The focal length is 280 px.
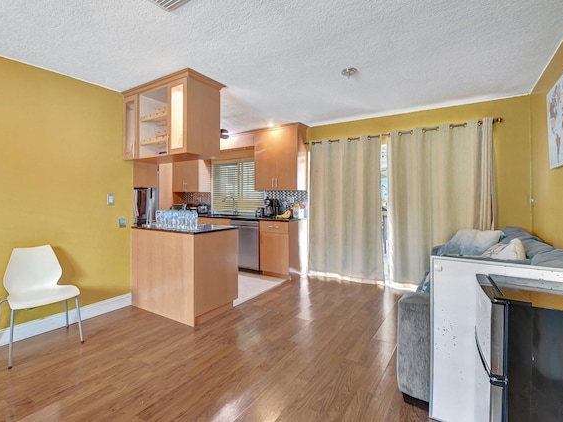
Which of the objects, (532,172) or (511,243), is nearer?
(511,243)

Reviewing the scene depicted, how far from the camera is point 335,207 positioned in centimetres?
452

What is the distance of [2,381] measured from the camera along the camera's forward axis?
6.05ft

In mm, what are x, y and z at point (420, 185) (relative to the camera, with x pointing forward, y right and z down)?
(3901, 1858, -351)

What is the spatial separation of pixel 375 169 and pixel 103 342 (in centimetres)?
389

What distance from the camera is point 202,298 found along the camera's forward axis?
9.21ft

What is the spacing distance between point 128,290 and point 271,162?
9.53 ft

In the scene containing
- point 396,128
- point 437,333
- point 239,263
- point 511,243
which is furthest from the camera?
point 239,263

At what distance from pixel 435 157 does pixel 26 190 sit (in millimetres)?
4606

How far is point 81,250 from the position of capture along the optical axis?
2.86 m

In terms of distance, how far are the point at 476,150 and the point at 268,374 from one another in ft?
11.5

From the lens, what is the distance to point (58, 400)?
66.4 inches

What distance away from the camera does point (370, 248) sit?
427 centimetres

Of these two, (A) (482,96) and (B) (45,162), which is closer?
(B) (45,162)

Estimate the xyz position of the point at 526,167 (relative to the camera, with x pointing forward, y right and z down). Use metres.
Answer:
(3.43, 2.83, -0.51)

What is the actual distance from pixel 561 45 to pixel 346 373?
3.02 metres

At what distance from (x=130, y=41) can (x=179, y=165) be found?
12.5 ft

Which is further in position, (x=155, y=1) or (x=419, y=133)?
(x=419, y=133)

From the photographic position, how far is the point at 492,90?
335cm

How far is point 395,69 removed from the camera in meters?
2.76

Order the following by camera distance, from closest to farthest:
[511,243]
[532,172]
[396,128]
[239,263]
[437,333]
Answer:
[437,333], [511,243], [532,172], [396,128], [239,263]

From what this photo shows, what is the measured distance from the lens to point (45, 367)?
79.3 inches

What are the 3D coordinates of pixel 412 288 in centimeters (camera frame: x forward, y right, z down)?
(400, 180, 107)
